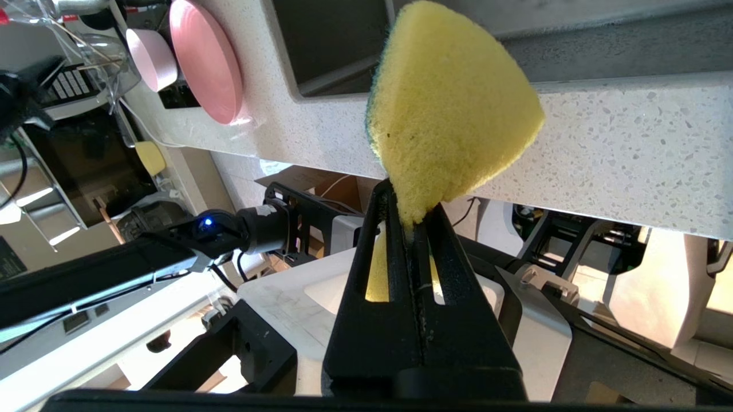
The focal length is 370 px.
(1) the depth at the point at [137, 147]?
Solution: Roughly 123.8 cm.
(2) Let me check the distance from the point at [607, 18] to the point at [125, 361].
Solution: Roughly 397.0 cm.
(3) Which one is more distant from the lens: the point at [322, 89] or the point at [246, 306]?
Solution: The point at [322, 89].
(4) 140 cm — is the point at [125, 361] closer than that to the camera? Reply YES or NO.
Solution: NO.
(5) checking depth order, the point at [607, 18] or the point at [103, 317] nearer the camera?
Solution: The point at [607, 18].
